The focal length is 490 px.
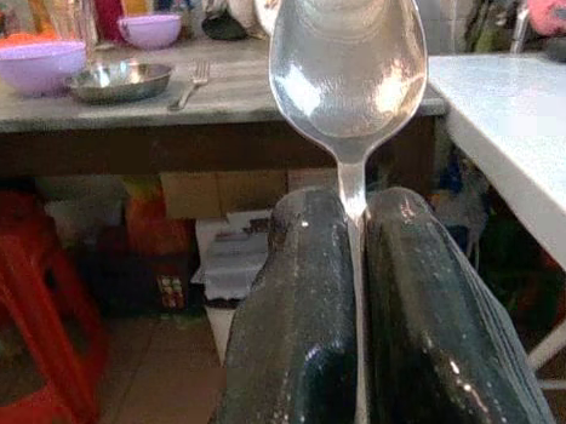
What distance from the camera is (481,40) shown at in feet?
3.448

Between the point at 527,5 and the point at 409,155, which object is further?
the point at 527,5

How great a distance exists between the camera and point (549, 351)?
2.522 ft

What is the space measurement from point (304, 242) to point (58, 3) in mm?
1265

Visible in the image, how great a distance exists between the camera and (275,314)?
62mm

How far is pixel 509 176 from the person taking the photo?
17.28 inches

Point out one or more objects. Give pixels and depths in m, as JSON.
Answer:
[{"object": "spoon", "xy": [346, 36], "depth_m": 0.118}]

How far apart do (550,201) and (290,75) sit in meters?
0.327

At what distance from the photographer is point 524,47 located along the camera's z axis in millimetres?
880

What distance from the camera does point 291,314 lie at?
0.061 meters

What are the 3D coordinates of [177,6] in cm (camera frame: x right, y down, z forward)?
(-24.6, -48.2, 113.9)

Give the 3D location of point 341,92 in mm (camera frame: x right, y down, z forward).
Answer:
(14, -29, 117)

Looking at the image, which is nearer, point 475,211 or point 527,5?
point 527,5

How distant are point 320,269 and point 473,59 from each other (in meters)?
0.874

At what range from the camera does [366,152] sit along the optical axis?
114mm

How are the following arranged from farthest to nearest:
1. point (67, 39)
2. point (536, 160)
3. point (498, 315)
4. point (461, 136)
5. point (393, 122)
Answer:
point (67, 39) > point (461, 136) > point (536, 160) > point (393, 122) > point (498, 315)

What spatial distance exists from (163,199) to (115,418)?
1.681 feet

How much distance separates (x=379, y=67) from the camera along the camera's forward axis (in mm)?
115
